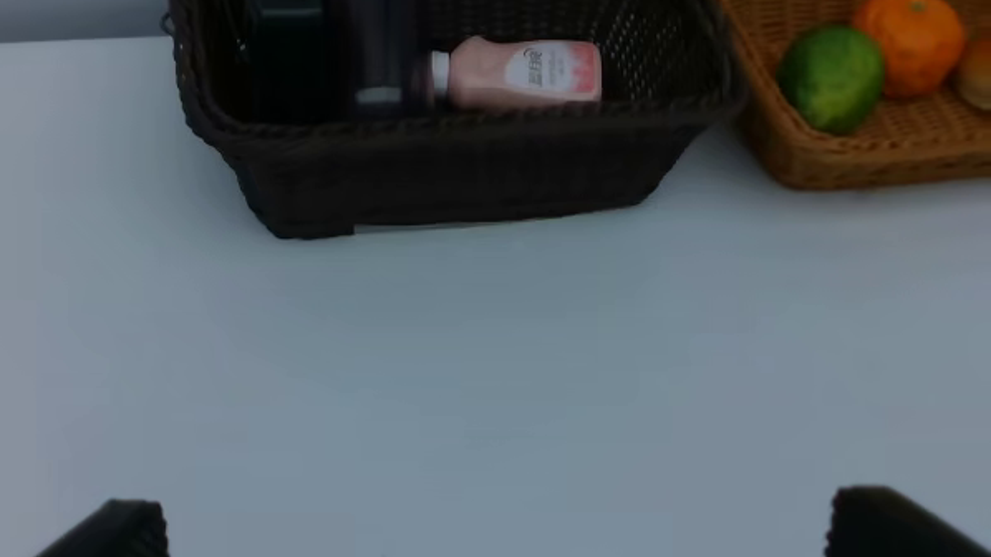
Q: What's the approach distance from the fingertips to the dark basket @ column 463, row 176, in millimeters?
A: 412 mm.
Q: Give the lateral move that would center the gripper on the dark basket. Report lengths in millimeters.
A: Left by 4 mm.
